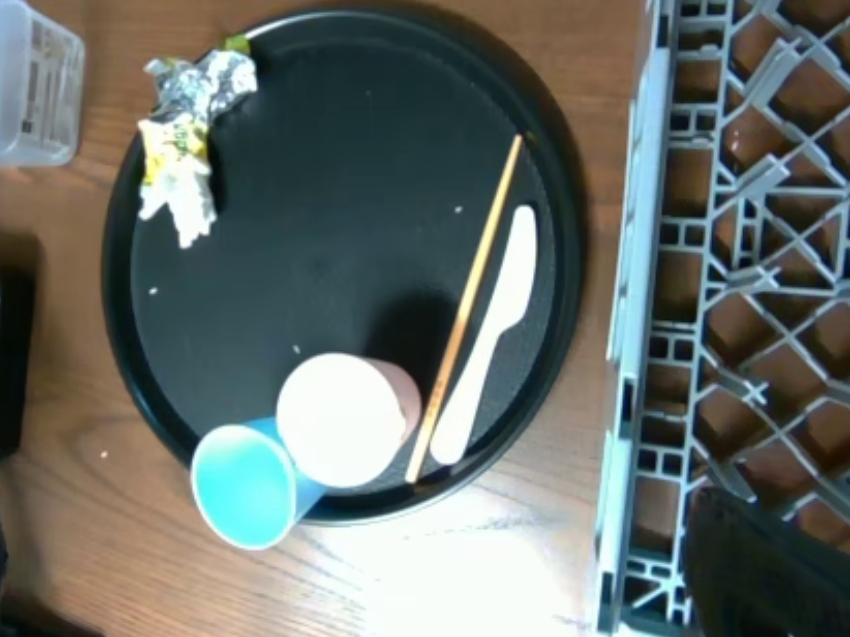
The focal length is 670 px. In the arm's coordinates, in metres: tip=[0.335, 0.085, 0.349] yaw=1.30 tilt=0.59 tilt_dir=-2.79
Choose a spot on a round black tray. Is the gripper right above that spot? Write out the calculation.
Round black tray: pixel (356, 152)
Where the gripper would land: (549, 381)
Offset right in the picture ≈ -0.131 m
Offset up in the picture ≈ 0.158 m
Picture right, in the arm's axes = (cos(yaw), sin(yaw)) = (cos(1.30), sin(1.30)) = (0.267, 0.964)
Picture up, in the arm's axes = (-sin(yaw), cos(yaw)) = (-0.964, 0.267)
Move = offset right · picture right + offset up · picture up = -0.131 · (0.267, 0.964) + 0.158 · (-0.964, 0.267) = (-0.187, -0.084) m
Goal = tip + move = (0.335, 0.085) + (-0.187, -0.084) = (0.148, 0.001) m
Distance to move = √((-0.187)² + (-0.084)²) = 0.205 m
Lined up (within 0.02 m)? 0.205 ≥ 0.02, so no
